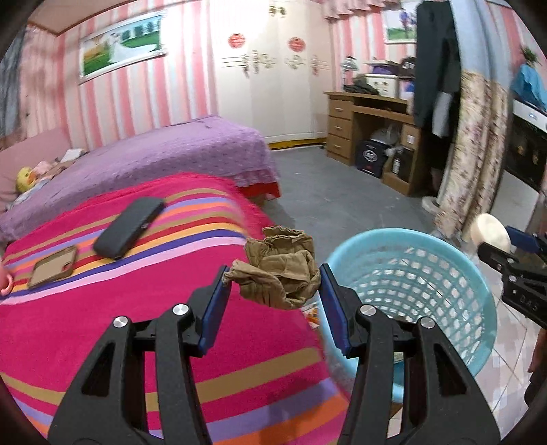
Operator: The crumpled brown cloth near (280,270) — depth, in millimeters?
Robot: 114 millimeters.
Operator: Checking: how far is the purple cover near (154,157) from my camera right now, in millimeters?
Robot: 876 millimeters.
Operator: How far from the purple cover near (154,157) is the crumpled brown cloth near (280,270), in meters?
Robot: 1.009 meters.
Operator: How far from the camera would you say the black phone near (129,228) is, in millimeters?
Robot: 282 millimeters.
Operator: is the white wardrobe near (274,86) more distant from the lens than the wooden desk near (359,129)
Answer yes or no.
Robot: Yes.
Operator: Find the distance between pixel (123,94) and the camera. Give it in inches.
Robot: 74.6 inches.
